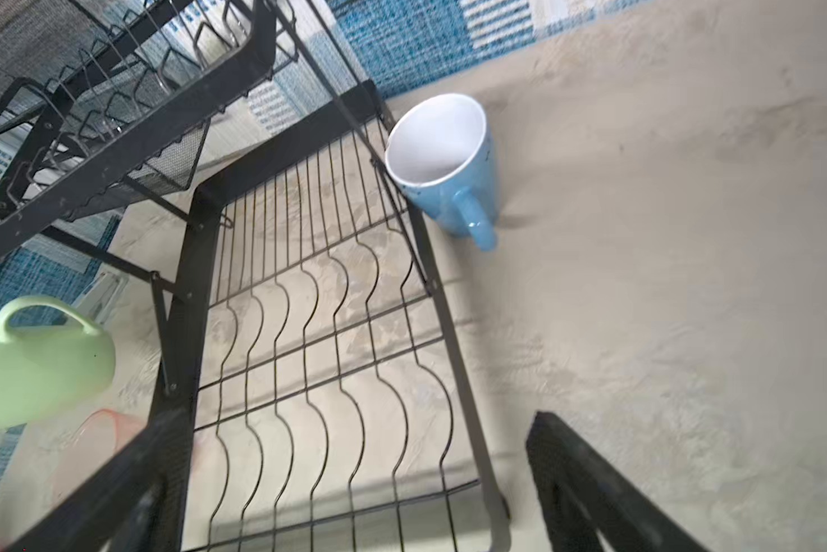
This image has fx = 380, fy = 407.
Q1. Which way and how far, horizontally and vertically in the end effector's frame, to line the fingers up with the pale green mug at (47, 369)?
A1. Left 28.4 cm and down 17.6 cm

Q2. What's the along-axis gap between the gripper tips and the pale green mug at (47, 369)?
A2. Approximately 18.8 cm

